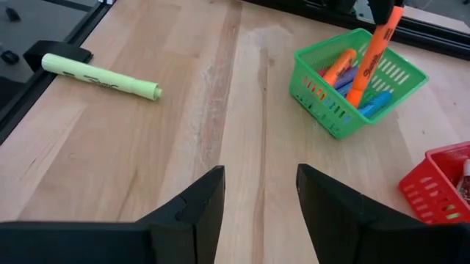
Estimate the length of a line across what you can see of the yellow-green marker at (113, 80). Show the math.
True span ≈ 12.2 cm
Edges: (41, 60), (161, 94)
Span in pixels = √((161 − 41)² + (94 − 60)²) = 125 px
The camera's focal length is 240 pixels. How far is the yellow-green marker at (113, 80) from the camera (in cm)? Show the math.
Distance = focal length × true span ÷ span in pixels = 240 × 12.2 ÷ 125 = 23.4 cm
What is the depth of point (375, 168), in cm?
26.6
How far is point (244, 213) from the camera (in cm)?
20.7
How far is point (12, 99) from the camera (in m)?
0.220
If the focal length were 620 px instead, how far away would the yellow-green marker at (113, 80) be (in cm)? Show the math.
Distance = focal length × true span ÷ span in pixels = 620 × 12.2 ÷ 125 = 60.5 cm
